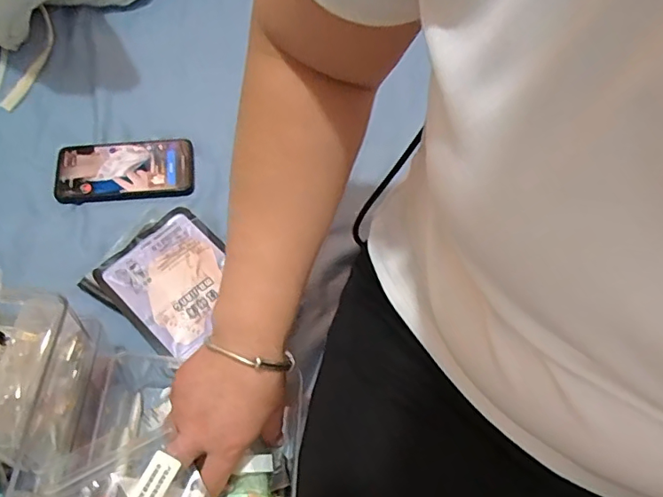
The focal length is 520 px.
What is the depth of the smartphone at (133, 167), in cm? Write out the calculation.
Edges: (55, 177), (194, 167)
Real size across the line of sight ≈ 15.3 cm
Size in pixels = √((194 - 55)² + (177 - 167)²) = 139 px
Depth = focal length × real size / size in pixels = 520 × 15.3 / 139 = 57.2 cm
